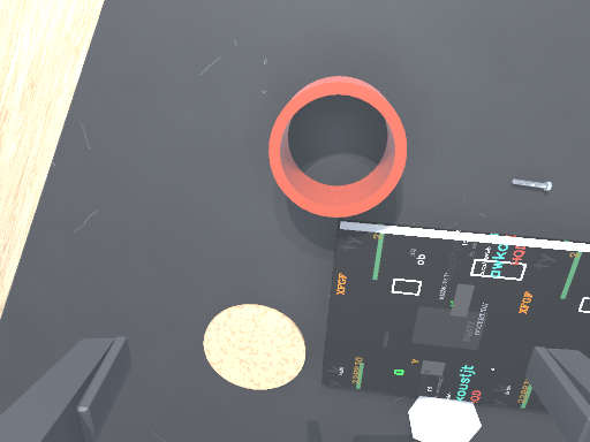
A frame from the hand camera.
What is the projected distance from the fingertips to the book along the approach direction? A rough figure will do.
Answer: Roughly 8 inches.
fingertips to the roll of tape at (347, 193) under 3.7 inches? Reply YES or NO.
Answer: NO.
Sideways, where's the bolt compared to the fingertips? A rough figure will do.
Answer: Right by 7 inches.
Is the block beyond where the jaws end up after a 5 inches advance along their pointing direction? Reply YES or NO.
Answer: YES.
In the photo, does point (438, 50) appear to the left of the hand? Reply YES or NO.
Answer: NO.
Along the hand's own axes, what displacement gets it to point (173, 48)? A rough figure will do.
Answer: Left by 4 inches, up by 2 inches, forward by 10 inches.
